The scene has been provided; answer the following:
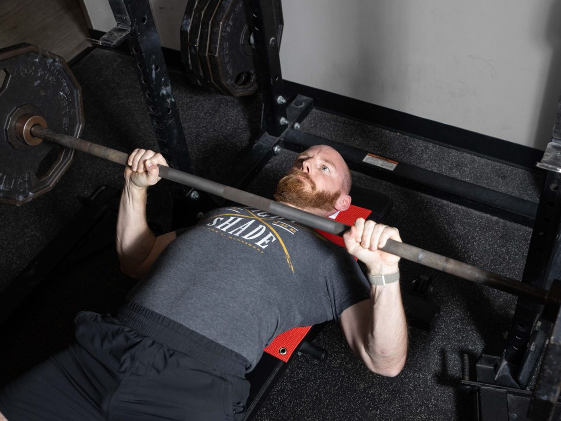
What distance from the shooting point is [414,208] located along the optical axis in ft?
8.20

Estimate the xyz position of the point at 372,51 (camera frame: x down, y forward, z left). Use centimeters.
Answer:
(-69, 259, -40)

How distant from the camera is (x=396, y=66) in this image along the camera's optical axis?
2585 mm

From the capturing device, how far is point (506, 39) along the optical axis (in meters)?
2.24

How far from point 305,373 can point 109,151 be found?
3.15 ft

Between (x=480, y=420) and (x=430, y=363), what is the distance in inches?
10.8

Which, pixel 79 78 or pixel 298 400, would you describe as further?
pixel 79 78

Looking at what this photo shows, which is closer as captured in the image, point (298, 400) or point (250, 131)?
point (298, 400)

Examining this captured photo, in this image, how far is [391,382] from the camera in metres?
1.96

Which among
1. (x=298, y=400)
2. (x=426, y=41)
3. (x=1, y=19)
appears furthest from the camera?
(x=1, y=19)

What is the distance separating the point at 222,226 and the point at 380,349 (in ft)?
1.78

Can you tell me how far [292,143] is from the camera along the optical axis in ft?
9.06

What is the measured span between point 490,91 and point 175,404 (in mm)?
1759

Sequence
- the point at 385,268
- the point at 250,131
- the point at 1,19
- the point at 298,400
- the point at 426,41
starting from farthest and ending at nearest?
the point at 1,19 → the point at 250,131 → the point at 426,41 → the point at 298,400 → the point at 385,268

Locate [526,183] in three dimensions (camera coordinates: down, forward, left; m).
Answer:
(-0.12, 2.53, -1.05)

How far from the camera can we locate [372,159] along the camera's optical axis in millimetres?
2614

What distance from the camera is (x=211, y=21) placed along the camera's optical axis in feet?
7.25

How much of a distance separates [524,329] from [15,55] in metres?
1.64

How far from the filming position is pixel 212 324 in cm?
153

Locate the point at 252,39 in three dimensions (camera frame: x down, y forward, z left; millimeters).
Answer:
(-686, 2401, 110)

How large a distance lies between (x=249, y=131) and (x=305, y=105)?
0.99 feet

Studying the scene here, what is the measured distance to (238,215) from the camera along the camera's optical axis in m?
1.74
